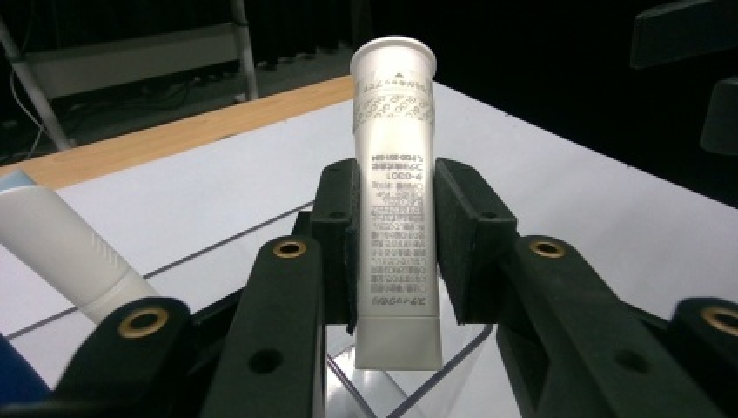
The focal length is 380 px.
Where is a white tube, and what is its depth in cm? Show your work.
Position in the image: (394, 183)
Opposite edges: (392, 37), (398, 369)
Span in the image = √((398 - 392)² + (369 - 37)²) = 332 px
Real span ≈ 8.1 cm
Depth = focal length × real span / span in the image = 380 × 8.1 / 332 = 9.3 cm
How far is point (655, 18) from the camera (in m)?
0.163
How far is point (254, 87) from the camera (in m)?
1.728
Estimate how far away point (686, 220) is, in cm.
27.9
